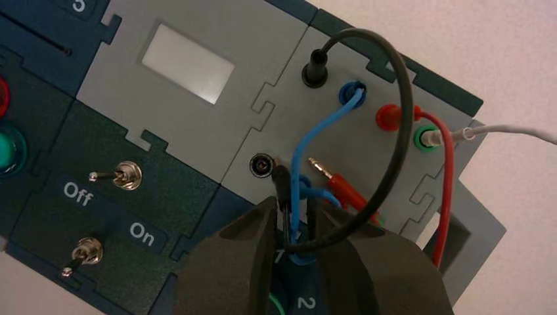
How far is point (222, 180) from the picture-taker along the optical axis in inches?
6.28

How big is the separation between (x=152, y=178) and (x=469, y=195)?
6.99 inches

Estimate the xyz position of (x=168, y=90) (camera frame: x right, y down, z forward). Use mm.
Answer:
(-62, -37, 158)

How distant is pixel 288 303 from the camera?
0.536 ft

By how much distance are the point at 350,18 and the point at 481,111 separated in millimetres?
90

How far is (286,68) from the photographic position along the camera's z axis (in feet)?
0.50

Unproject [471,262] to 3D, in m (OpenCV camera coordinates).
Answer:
(0.108, 0.059, 0.153)

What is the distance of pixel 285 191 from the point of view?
0.14m

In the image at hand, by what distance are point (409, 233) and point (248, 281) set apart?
0.12 metres

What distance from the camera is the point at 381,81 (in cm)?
14.7

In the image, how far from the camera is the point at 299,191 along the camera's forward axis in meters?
0.14

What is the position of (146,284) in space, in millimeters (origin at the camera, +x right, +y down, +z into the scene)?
(-80, 79, 169)

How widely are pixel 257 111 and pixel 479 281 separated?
162mm

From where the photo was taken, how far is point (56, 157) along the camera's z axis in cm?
16.7

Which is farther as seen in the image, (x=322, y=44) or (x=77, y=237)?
(x=77, y=237)

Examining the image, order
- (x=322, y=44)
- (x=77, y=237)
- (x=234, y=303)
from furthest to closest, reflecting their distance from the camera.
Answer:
(x=77, y=237), (x=322, y=44), (x=234, y=303)

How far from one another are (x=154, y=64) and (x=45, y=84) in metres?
0.07

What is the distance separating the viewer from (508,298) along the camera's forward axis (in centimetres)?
16.1

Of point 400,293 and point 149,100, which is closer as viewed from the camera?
point 400,293

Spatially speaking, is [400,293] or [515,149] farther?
[515,149]

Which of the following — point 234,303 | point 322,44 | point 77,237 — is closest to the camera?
point 234,303

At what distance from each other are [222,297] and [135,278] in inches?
5.18

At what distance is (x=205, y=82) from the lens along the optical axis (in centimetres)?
15.6
